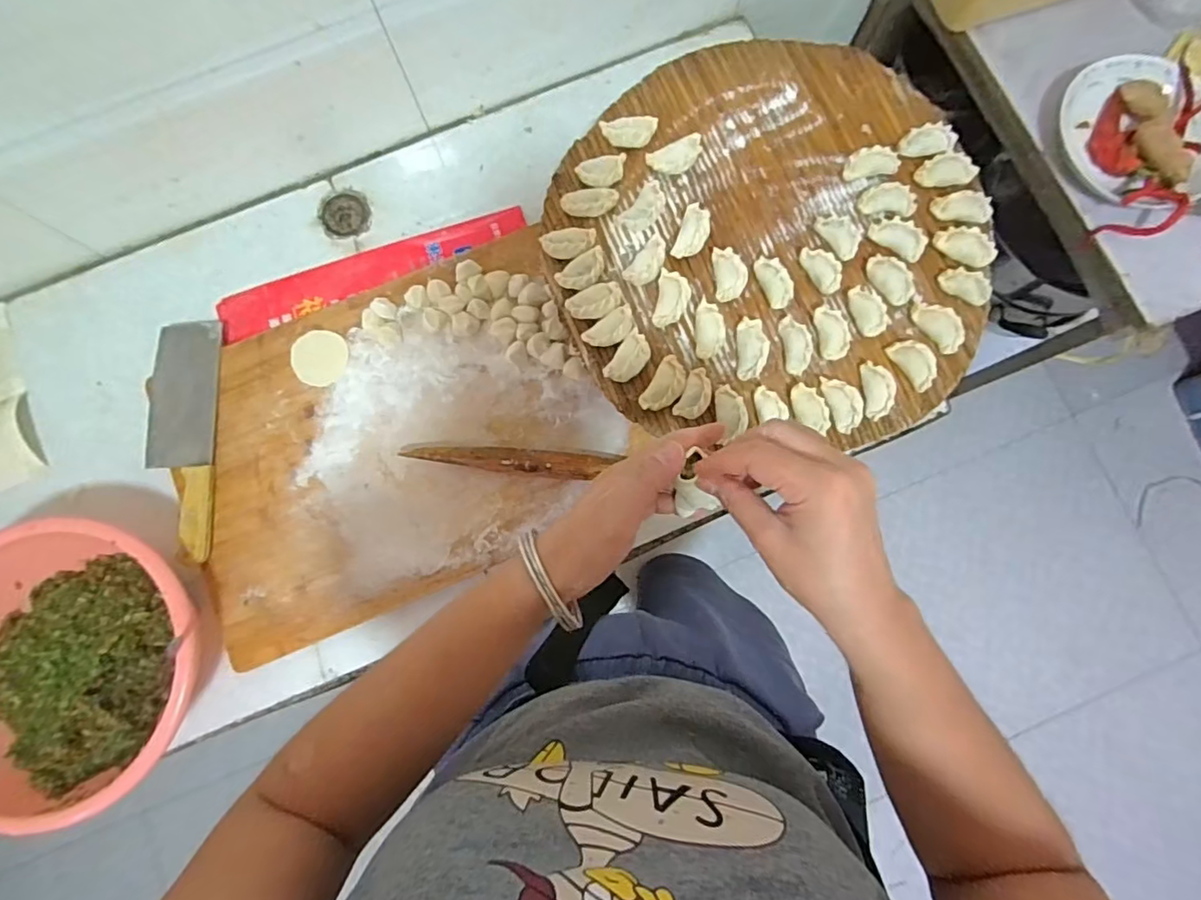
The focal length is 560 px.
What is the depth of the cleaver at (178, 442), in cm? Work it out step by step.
Edges: (207, 320), (194, 564)
True span ≈ 28.2 cm
Span in pixels = √((207 − 194)² + (564 − 320)²) = 244 px
Depth = focal length × true span ÷ span in pixels = 560 × 28.2 ÷ 244 = 64.7 cm
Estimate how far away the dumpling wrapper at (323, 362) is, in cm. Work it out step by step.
Edges: (289, 358), (348, 358)
True span ≈ 7.0 cm
Span in pixels = 348 − 289 = 59 px
Depth = focal length × true span ÷ span in pixels = 560 × 7.0 ÷ 59 = 66.4 cm
